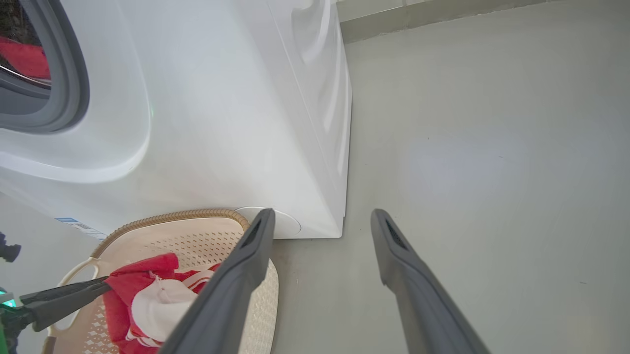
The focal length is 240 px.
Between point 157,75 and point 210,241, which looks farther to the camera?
point 210,241

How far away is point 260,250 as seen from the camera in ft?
0.268

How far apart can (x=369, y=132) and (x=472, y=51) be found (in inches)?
15.34

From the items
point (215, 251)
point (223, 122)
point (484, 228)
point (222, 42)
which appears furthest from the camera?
point (215, 251)

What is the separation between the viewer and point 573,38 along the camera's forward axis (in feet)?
1.839

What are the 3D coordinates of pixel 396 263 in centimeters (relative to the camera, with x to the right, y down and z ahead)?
(2.5, 2.6, 7.4)

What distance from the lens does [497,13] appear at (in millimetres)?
724

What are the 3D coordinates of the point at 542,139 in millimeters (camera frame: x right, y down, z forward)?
(409, -70, 421)

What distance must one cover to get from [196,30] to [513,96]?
2.019ft

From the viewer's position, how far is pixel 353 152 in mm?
537

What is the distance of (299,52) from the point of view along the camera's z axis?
0.776ft

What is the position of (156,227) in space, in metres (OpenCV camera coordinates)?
(-0.257, 0.080, 0.391)

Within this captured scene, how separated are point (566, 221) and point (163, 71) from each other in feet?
1.705

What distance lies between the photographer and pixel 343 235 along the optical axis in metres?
0.421

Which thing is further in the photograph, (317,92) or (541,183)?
(541,183)

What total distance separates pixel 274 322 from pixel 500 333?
290mm

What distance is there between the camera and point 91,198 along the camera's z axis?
1.247 ft

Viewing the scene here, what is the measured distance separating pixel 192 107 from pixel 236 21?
0.090 m

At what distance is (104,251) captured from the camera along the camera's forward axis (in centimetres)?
37.6

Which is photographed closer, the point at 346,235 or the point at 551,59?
the point at 346,235

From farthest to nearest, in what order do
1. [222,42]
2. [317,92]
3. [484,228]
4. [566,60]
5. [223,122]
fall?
[566,60] > [484,228] > [317,92] > [223,122] > [222,42]

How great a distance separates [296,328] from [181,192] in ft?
0.833

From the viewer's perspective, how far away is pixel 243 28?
15.2 centimetres
